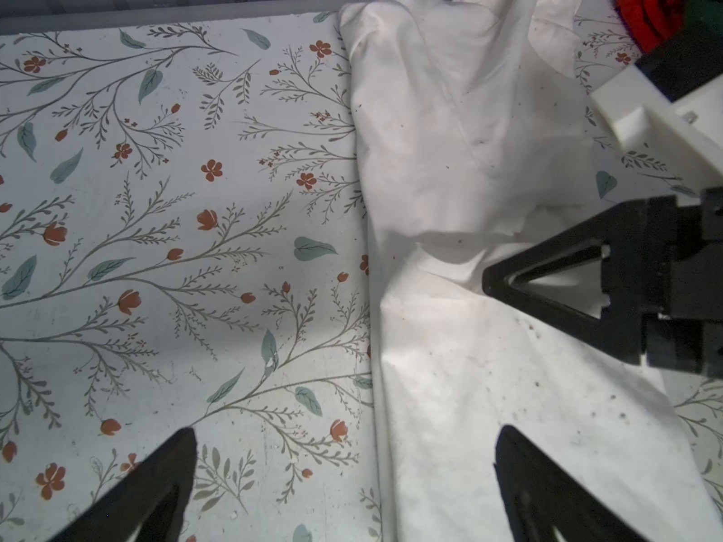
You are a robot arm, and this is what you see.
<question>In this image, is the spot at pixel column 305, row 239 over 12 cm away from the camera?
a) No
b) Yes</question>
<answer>b)</answer>
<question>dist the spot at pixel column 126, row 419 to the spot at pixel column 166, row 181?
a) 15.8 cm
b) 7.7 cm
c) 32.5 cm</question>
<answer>a)</answer>
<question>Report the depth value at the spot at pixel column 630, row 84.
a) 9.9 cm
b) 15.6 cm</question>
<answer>b)</answer>
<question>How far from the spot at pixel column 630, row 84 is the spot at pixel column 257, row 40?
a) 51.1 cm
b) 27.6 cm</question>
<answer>b)</answer>
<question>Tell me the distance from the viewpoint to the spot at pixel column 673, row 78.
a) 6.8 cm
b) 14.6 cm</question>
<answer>b)</answer>
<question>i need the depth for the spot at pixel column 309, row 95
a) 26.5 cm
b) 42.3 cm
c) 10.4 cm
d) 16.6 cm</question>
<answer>a)</answer>
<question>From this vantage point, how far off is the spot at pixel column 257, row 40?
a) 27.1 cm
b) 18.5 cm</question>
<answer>a)</answer>
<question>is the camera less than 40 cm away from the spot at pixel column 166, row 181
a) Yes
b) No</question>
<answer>a)</answer>
